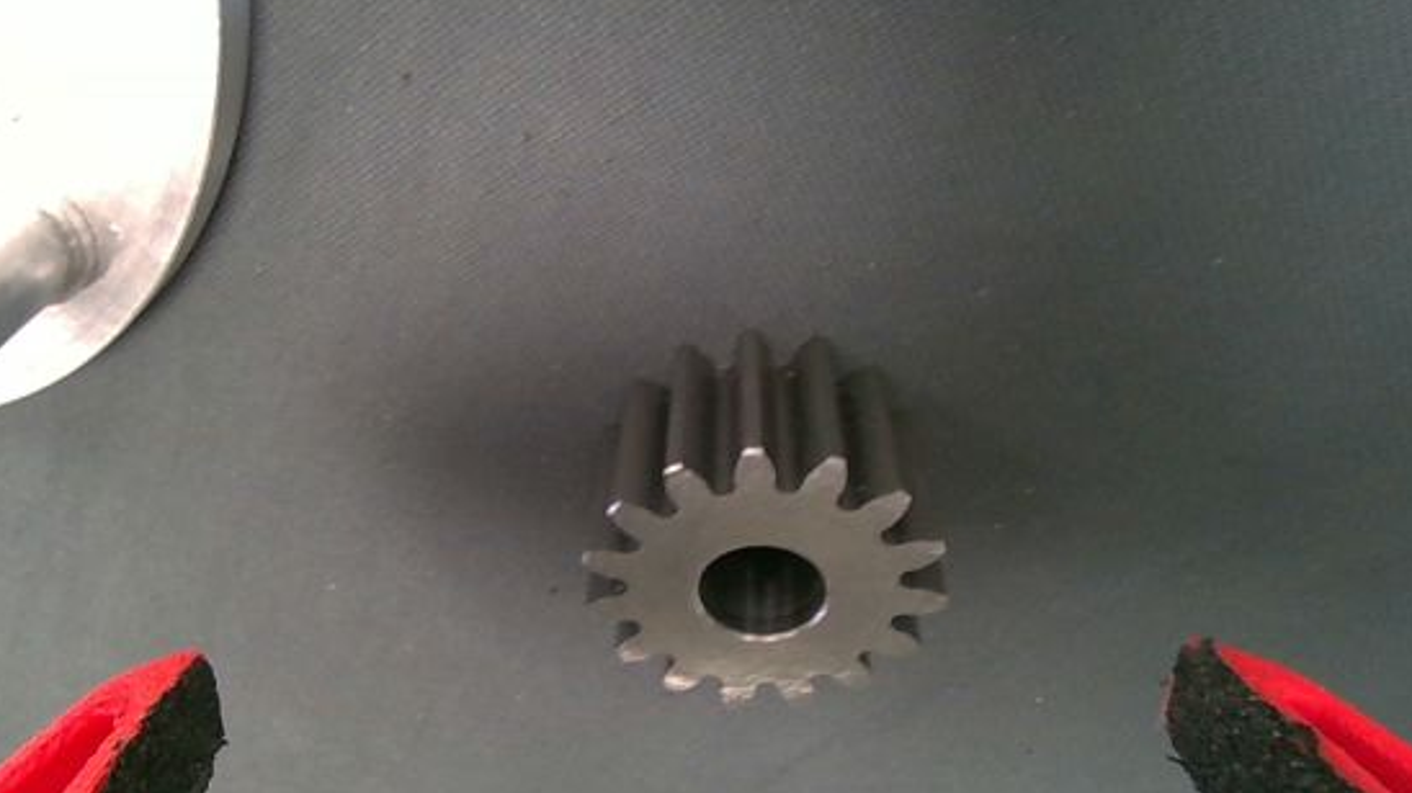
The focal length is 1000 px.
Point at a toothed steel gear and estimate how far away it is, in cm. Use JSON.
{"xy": [800, 505], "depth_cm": 11.0}
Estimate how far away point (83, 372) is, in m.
0.14
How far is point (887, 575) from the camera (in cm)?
11.6
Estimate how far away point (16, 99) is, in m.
0.11
